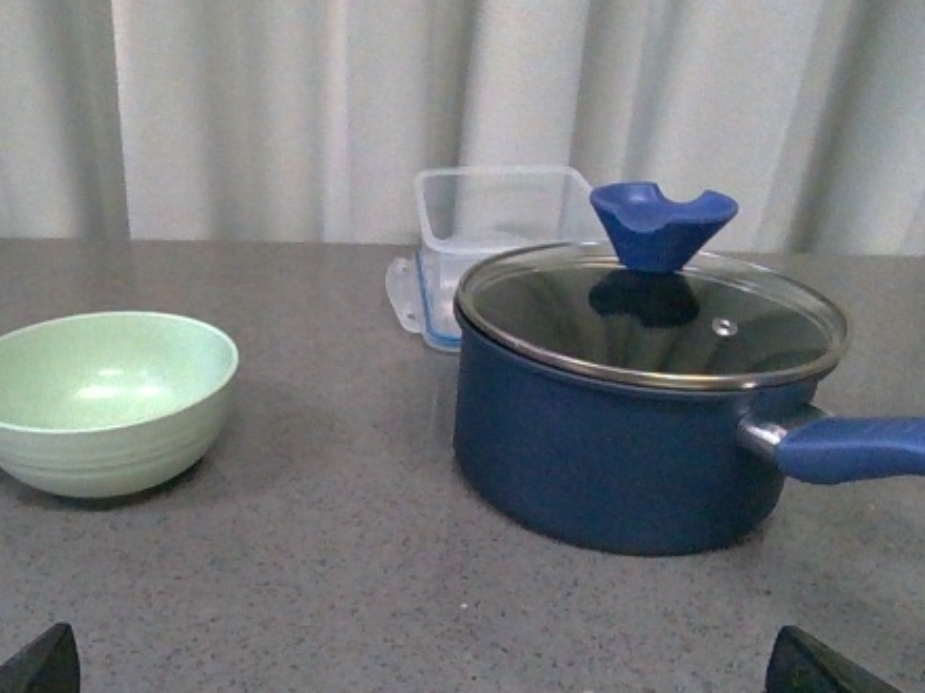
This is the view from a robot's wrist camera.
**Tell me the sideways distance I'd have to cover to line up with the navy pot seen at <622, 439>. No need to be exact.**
It's 10cm to the right.

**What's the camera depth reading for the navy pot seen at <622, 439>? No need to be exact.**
33cm, roughly.

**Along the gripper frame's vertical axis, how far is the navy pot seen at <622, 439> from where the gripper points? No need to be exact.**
The gripper should go 9cm down.

